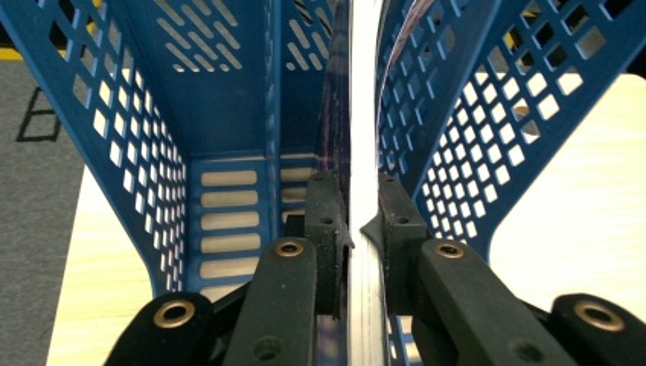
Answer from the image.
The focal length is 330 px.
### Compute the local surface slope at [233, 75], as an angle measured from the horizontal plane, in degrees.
90

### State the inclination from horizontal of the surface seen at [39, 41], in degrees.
89

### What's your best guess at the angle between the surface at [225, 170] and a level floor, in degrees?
3

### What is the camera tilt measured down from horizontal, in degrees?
64

